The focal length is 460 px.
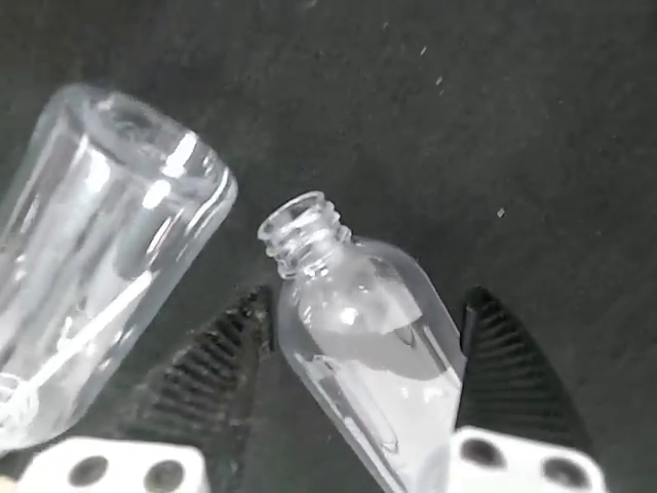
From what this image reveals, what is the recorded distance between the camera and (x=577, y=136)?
12.2 cm

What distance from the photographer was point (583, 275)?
13.7 centimetres

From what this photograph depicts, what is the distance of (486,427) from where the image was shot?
0.269 feet

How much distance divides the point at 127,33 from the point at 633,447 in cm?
20.3

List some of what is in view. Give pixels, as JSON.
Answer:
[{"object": "open-necked bottle", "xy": [370, 340]}]

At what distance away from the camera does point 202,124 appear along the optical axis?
0.395 feet

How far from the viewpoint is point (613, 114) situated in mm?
120

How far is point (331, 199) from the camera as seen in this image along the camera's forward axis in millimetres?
128

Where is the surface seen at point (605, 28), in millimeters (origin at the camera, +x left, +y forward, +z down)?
(-68, 112, -51)

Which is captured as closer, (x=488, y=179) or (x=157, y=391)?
(x=157, y=391)

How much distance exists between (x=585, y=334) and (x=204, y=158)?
0.12 metres

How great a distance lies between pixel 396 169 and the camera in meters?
0.12

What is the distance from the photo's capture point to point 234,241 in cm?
13.2

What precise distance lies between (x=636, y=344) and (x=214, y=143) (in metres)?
0.14

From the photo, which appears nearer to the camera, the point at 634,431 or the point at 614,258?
the point at 614,258

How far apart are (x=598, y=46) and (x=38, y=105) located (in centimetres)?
14.0

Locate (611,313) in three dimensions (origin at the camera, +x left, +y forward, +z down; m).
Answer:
(-0.087, 0.141, 0.022)

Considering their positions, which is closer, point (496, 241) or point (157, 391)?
point (157, 391)
